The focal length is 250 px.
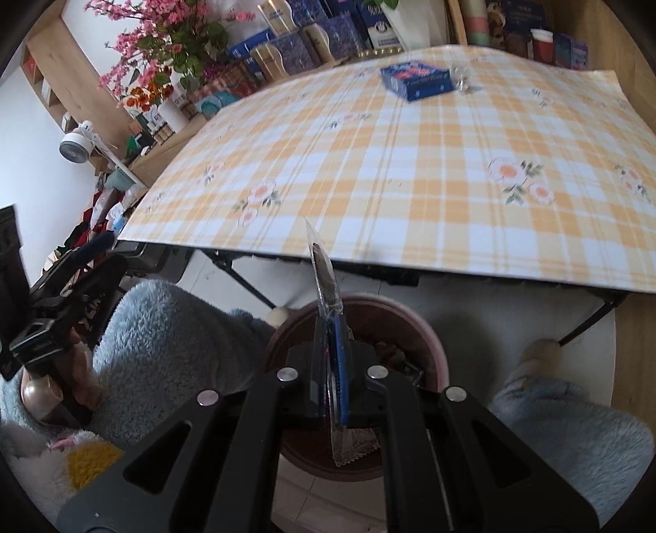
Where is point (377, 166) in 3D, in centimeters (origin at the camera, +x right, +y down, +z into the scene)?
(4.9, -9.7, 23.8)

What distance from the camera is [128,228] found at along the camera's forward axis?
1.496ft

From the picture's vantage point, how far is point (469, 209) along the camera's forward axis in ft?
0.578

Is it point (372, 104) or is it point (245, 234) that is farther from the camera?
point (372, 104)

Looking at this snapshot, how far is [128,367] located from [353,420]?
267 mm

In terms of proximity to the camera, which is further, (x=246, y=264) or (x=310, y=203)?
(x=246, y=264)

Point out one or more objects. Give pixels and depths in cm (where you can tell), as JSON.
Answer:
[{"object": "brown trash bin", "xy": [431, 349], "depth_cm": 27.8}, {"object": "clear plastic wrapper", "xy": [324, 279]}]

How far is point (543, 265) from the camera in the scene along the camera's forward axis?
130 mm

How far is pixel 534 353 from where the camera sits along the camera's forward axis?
40.3 cm

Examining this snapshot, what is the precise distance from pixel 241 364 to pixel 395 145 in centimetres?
38.5

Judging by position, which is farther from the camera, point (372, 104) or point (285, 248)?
point (372, 104)

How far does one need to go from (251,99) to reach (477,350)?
0.922m

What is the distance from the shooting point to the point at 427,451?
0.045m

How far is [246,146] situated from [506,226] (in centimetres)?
40.1

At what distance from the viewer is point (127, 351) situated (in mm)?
202

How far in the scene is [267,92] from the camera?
1.905ft

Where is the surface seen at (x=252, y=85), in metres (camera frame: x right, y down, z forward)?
(-0.293, -0.684, 0.764)

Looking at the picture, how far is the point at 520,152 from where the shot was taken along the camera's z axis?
18.4cm
